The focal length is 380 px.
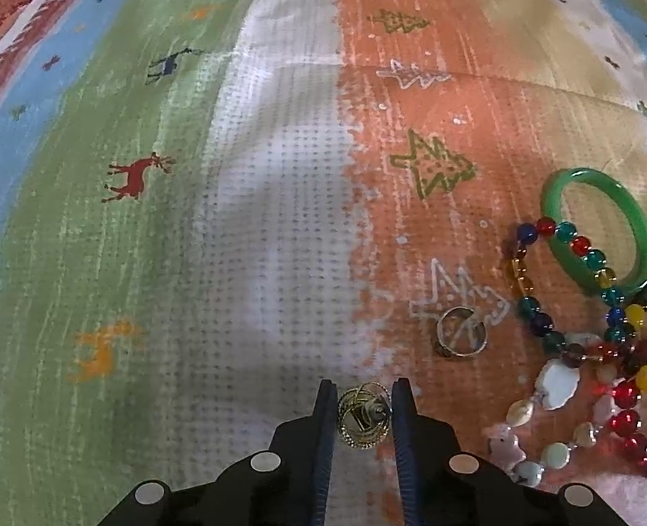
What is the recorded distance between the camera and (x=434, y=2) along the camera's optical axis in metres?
0.236

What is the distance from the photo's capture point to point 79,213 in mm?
155

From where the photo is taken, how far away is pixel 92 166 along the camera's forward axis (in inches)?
6.52

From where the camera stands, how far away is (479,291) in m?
0.140

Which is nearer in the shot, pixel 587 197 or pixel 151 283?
pixel 151 283

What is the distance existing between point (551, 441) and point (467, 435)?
1.47 inches

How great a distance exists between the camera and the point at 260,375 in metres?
0.125

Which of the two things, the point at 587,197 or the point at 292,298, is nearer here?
the point at 292,298

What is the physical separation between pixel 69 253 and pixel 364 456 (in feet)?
0.497

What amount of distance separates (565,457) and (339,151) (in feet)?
0.529

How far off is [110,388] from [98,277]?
4.7cm

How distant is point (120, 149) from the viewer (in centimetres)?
16.9

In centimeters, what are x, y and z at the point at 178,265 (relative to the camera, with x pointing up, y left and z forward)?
(0.0, 5.7, 14.2)

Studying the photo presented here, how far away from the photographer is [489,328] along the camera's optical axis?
0.134 metres

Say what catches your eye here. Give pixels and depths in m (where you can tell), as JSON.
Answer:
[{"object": "wire earring", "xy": [363, 417]}, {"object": "cloth", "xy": [233, 263], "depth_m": 0.142}, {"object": "ring", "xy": [458, 332]}]

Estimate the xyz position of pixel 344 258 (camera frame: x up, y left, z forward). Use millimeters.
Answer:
(2, -8, 144)

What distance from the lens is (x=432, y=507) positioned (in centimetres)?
6.3

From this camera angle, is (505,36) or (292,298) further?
(505,36)
